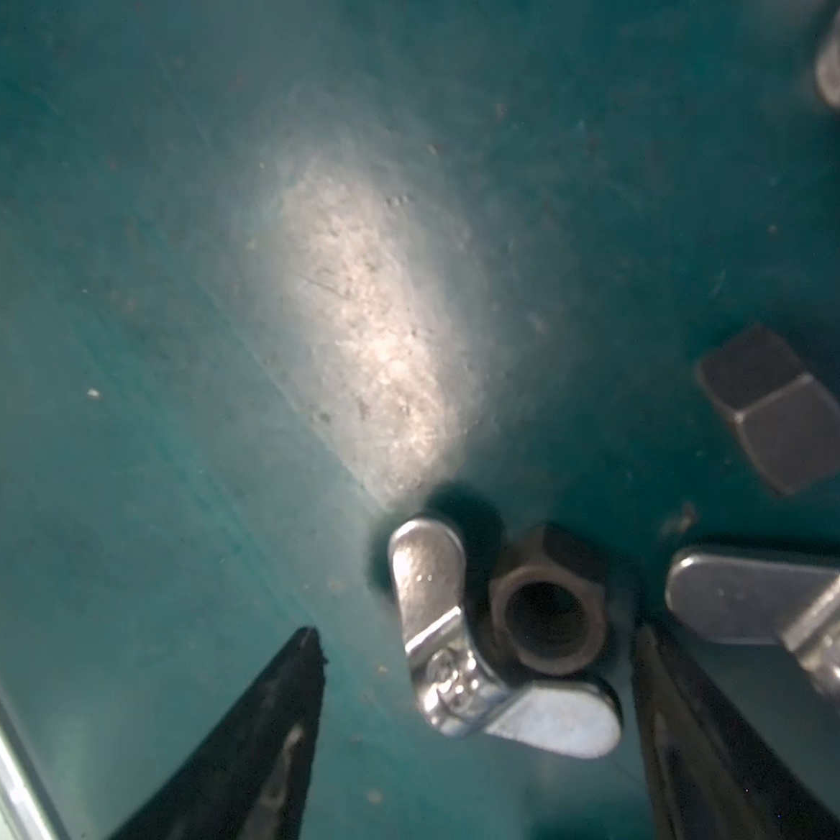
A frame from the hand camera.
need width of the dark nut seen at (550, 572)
2.1 cm
